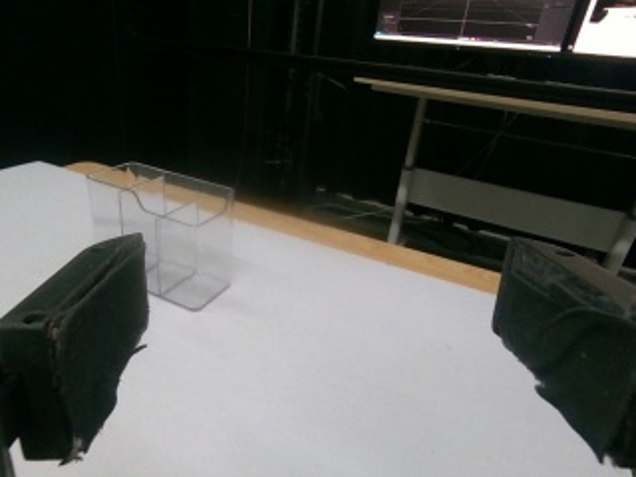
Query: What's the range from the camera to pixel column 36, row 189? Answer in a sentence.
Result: Pixel column 36, row 189 sits about 57.8 cm away.
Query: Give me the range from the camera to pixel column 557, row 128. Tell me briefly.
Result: 176.3 cm or so.
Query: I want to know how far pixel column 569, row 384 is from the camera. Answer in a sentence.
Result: Its depth is about 7.9 cm.
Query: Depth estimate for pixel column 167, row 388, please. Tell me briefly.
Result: Depth: 30.0 cm.
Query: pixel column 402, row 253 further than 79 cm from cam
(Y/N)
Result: N
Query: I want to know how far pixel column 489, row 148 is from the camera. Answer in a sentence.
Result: I'd estimate 187.1 cm.
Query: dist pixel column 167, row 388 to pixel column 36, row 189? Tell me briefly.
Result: Estimated: 44.1 cm.
